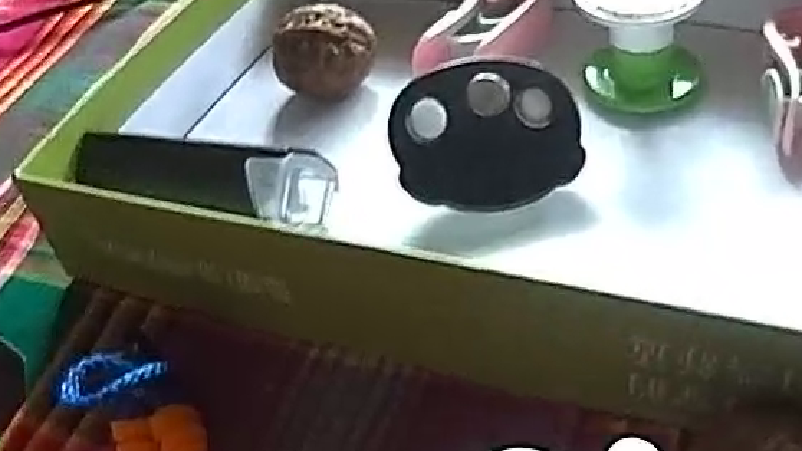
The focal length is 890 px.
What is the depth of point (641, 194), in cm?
21.4
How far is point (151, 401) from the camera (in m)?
0.17
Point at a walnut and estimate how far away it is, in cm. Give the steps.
Pixel: (321, 52)
Edge pixels: (306, 94), (339, 6)
Apparent size = sqrt((339 - 306)**2 + (94 - 6)**2) = 94 px
True size ~ 2.7 cm
Depth = focal length * true size / apparent size = 890 * 2.7 / 94 = 25.6 cm
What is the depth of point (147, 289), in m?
0.20
